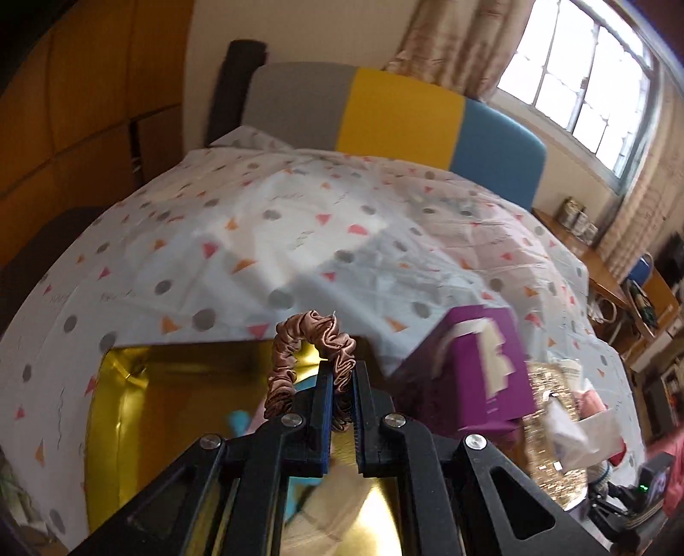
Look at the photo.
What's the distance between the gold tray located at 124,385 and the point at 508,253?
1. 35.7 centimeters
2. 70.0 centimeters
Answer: 2
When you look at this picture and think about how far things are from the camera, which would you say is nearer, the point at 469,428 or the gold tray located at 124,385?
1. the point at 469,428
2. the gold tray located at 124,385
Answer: 1
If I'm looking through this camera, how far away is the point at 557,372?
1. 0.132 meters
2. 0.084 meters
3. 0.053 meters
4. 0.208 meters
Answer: 4
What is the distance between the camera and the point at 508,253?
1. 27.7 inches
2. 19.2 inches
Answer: 2
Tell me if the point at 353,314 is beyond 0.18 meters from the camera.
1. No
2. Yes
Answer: 2
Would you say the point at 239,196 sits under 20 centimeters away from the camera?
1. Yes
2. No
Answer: 2
